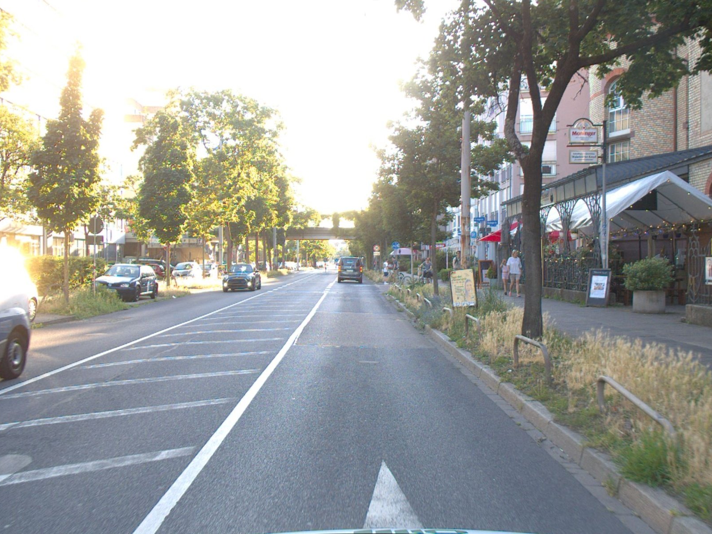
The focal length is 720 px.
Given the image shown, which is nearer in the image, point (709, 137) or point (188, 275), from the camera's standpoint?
point (709, 137)

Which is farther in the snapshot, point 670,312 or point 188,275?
point 188,275

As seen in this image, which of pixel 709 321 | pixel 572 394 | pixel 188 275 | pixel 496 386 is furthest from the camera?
pixel 188 275

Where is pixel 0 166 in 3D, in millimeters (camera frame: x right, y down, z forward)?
(-20742, -5609, 42348)

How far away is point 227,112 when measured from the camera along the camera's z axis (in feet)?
190

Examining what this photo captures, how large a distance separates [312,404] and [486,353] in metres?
3.97

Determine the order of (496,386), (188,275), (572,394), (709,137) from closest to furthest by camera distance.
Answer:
(572,394)
(496,386)
(709,137)
(188,275)

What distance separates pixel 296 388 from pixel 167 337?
21.6ft

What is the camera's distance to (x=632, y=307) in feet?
60.6

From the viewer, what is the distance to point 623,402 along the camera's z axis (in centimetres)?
659

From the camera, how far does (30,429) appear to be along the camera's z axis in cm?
653

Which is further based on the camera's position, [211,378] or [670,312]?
[670,312]

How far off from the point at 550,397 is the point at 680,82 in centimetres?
779

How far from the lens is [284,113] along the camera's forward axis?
5249 centimetres

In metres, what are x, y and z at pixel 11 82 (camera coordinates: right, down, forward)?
(-7.04, -3.60, 14.83)

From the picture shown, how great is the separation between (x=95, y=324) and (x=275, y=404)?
13.2 meters

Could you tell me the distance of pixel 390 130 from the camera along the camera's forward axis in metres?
23.6

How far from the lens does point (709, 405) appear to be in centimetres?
545

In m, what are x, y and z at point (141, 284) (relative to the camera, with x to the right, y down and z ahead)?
(-8.74, 0.66, 29.47)

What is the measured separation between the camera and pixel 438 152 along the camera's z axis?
2284 centimetres

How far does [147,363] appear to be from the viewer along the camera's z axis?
10.7m

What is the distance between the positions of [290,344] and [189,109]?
40.5m

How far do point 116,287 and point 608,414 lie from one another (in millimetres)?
24984
